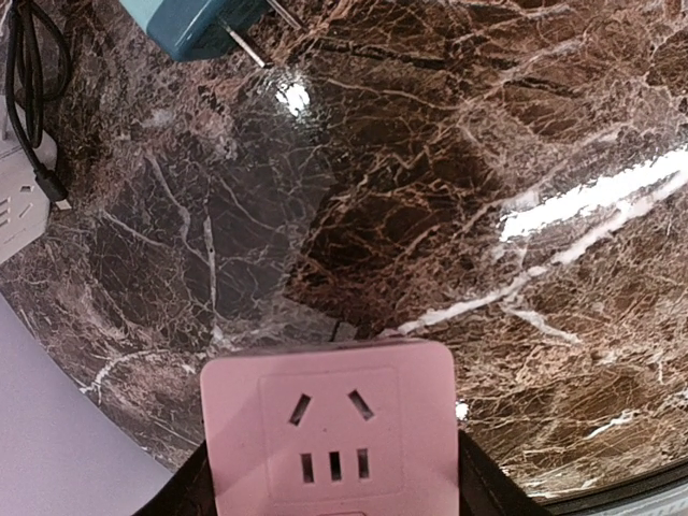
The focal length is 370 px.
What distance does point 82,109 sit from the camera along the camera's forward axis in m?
0.116

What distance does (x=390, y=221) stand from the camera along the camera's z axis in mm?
112

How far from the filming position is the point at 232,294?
0.146 meters

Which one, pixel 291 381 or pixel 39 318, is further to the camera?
pixel 39 318

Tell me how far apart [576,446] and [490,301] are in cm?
11.8

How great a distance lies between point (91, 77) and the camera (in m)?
0.108

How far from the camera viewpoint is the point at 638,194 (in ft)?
0.279

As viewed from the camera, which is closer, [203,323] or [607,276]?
[607,276]

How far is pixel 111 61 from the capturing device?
0.103m

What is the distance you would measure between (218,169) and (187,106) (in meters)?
0.024

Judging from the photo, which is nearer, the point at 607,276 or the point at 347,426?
the point at 347,426

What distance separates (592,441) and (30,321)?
0.403 metres

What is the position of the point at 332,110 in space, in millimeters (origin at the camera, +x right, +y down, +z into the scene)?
(-1, -42, 98)

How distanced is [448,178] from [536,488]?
20.9cm

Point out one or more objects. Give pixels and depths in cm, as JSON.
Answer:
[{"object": "pink socket cube", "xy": [331, 431], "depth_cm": 7.5}, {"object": "table", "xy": [484, 161], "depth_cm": 9.5}]

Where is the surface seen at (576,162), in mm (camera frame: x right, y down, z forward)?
(69, -27, 87)

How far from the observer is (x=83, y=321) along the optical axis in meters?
0.197

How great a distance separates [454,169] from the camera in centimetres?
9.9
